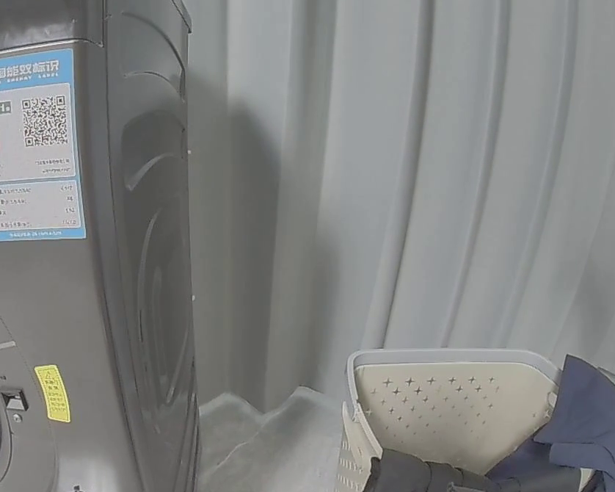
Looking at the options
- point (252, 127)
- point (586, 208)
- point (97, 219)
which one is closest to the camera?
point (97, 219)

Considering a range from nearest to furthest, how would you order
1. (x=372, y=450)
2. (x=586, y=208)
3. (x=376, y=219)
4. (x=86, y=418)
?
(x=86, y=418)
(x=372, y=450)
(x=376, y=219)
(x=586, y=208)

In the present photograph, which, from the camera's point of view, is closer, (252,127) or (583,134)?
(252,127)

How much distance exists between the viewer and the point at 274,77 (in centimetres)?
68.4

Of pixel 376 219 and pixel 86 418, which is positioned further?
pixel 376 219

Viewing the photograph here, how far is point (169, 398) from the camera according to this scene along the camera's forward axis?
0.40 metres

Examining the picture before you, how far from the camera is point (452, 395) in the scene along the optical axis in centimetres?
62.8

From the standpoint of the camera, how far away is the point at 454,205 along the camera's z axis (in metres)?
0.83

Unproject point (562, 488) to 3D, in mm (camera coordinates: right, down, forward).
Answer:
(335, 289, 379)

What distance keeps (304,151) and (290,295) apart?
302mm

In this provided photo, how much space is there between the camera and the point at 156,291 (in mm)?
355

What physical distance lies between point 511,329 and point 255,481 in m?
0.79

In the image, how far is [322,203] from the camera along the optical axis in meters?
0.86

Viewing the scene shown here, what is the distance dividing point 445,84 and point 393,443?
0.73 meters

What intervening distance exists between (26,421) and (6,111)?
243mm

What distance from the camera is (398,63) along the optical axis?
2.345 feet

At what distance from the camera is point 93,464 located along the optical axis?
260mm

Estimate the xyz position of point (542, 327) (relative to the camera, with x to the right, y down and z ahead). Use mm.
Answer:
(680, 211, 1002)

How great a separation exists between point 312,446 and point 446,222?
593mm

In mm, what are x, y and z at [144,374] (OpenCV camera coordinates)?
(-140, 109, 298)

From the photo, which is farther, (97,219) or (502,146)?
(502,146)

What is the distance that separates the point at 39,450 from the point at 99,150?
262 mm

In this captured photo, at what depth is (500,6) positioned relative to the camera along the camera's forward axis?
695 mm
